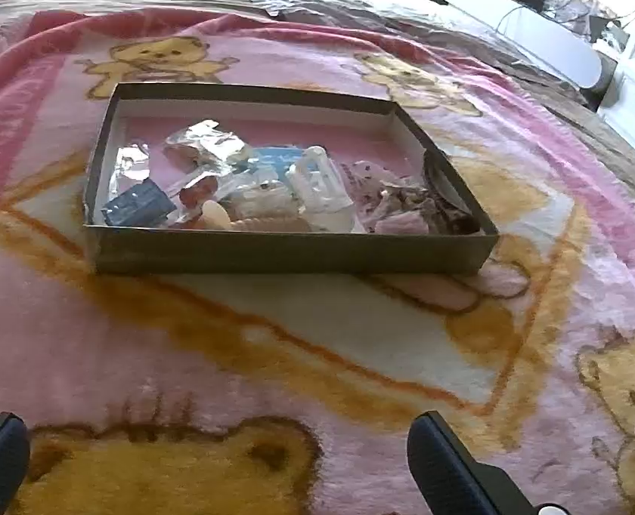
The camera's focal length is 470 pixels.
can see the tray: yes
